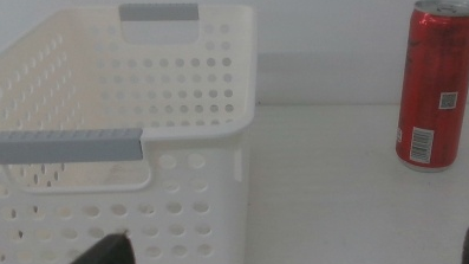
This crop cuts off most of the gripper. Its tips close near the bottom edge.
What is the remaining forward travel for the fingers to reach the red can at (436,85)?
(A) 16 cm
(B) 8 cm
(C) 32 cm
=> C
Lateral offset direction of the red can at (436,85) relative to the TCP: left or right?
(A) left
(B) right
=> B
